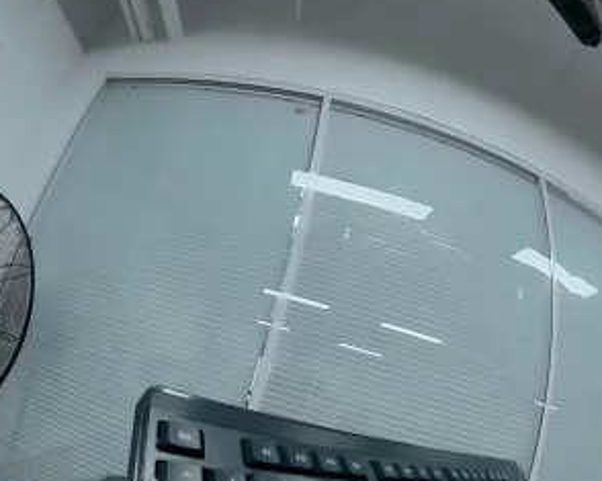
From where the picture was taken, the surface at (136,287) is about 97.9 centimeters away.
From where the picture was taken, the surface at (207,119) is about 137.5 centimeters away.
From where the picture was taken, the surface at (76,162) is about 119.2 centimeters away.
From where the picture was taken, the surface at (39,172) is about 111.2 centimeters away.
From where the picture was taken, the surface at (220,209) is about 117.3 centimeters away.
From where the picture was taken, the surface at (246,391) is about 88.2 centimeters away.
